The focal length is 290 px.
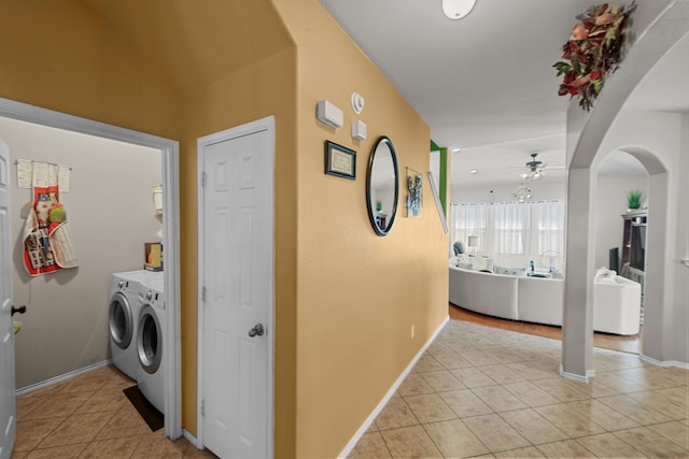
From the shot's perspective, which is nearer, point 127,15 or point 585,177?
point 127,15

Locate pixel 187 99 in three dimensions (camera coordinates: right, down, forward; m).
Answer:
(-1.00, -0.83, 1.88)

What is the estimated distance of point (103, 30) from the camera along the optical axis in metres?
1.55

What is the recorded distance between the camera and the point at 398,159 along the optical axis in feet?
8.20

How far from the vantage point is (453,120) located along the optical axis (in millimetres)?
3127

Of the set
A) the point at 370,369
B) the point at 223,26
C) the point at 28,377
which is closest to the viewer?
the point at 223,26

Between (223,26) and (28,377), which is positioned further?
(28,377)

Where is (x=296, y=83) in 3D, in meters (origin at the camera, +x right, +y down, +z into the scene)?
(-0.22, -0.67, 1.35)

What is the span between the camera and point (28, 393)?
2.39m

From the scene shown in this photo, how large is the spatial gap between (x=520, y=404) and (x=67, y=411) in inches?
135

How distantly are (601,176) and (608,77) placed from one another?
684 centimetres

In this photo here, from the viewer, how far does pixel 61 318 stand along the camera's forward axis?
104 inches

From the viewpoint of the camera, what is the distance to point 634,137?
282cm

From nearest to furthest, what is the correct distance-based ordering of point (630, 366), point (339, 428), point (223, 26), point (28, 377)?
point (223, 26) < point (339, 428) < point (28, 377) < point (630, 366)

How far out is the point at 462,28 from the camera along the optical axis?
65.9 inches

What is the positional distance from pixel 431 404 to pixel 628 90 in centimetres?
242

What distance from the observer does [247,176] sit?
157 cm

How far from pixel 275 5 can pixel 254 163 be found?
69 centimetres

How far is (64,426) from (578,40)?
388 centimetres

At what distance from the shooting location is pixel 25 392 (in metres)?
2.39

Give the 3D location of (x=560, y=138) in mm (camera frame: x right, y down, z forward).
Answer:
(2840, -1204, 3873)

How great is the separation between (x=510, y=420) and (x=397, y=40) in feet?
8.80

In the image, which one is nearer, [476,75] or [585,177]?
[476,75]
